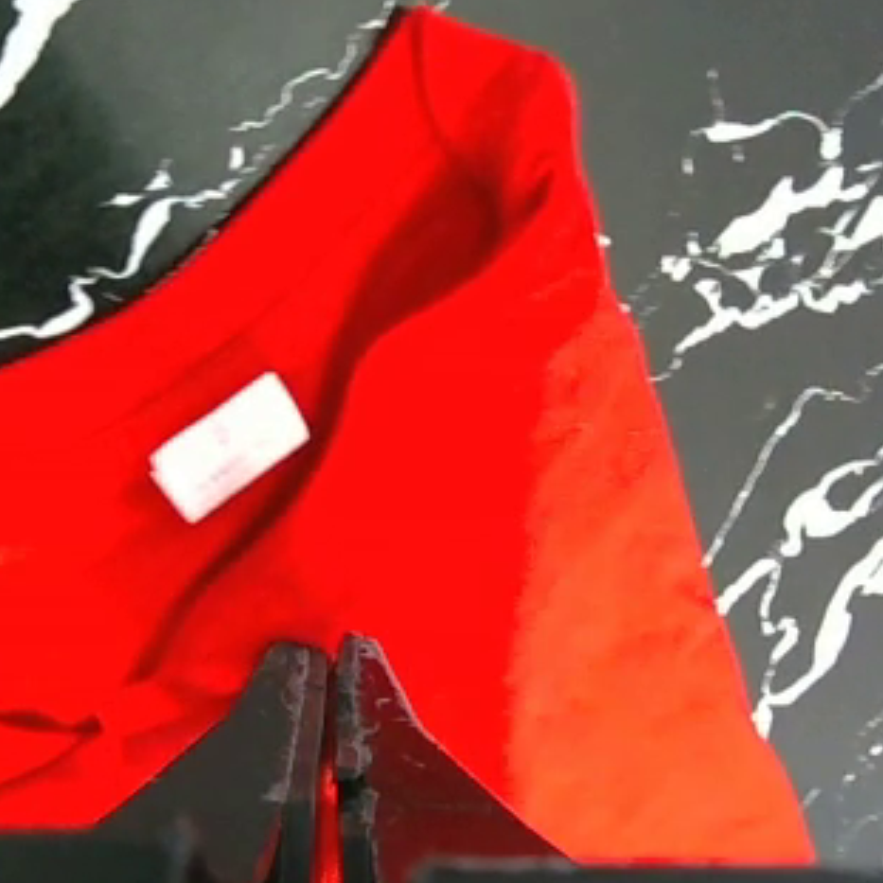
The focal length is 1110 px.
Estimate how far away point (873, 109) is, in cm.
25.2
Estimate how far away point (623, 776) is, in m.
0.282
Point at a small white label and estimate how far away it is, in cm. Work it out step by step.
Location: (228, 444)
Opposite edges: (162, 494), (293, 404)
Size in the image = √((293 - 162)² + (494 - 404)²) = 159 px
Actual size ≈ 2.8 cm
Distance from the camera = focal length · actual size / size in the image = 1110 · 2.8 / 159 = 19.5 cm
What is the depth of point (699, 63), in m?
0.223
